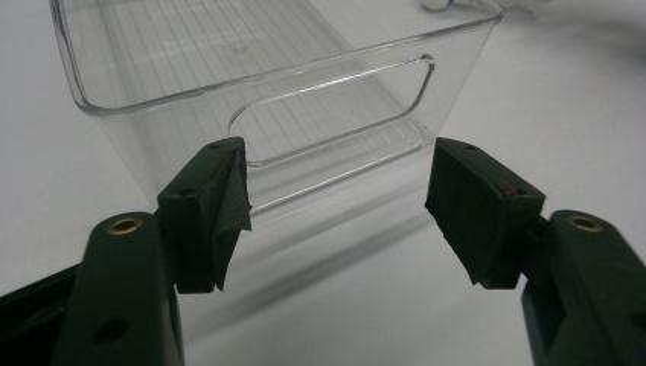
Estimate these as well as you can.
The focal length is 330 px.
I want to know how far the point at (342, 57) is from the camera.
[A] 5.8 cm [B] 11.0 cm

[B] 11.0 cm

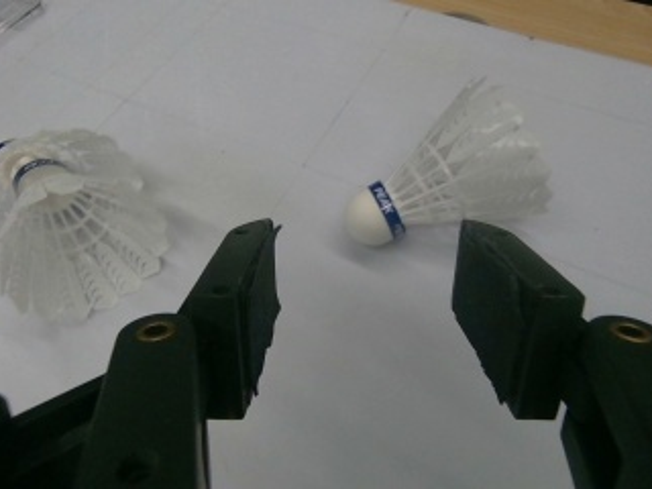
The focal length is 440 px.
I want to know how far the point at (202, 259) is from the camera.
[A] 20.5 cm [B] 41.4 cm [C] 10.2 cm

[A] 20.5 cm

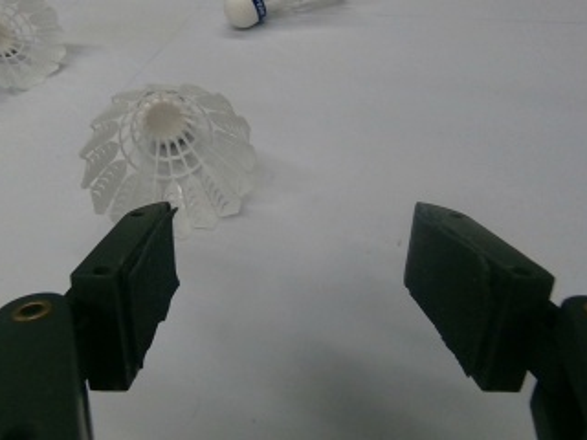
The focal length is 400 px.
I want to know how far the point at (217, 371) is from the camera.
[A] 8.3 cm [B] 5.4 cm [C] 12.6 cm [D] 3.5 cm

[C] 12.6 cm

